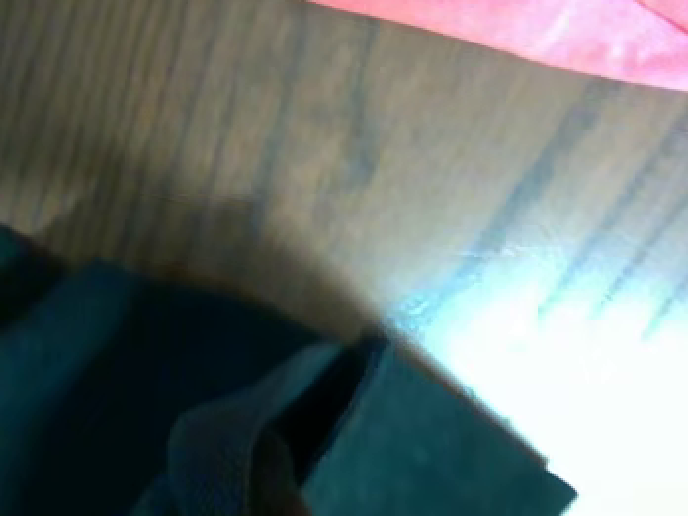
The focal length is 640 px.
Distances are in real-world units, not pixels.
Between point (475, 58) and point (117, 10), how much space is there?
9.1 cm

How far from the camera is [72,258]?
168mm

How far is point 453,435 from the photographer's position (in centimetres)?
18.2

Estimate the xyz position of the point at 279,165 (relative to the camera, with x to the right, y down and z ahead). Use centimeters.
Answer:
(-1.7, -2.4, 16.9)

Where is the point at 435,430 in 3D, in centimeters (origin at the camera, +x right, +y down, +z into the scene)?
(2.5, 4.8, 18.1)

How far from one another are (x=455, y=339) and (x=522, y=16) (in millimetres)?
83

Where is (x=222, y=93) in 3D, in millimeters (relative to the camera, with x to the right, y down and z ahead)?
(-32, -42, 165)

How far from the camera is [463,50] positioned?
17.0 centimetres

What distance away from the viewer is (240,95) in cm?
16.6

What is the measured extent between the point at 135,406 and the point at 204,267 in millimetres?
45

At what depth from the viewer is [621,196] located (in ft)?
0.588

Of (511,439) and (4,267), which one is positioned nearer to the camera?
(4,267)

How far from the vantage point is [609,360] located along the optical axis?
0.612ft

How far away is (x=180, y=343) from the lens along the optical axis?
17.2 cm

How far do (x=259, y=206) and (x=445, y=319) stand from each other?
2.32 inches

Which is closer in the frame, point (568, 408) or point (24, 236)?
point (24, 236)

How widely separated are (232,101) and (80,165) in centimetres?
4.4

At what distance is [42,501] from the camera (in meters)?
0.175

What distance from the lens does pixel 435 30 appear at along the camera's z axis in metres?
0.167

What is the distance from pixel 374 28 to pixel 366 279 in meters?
0.064
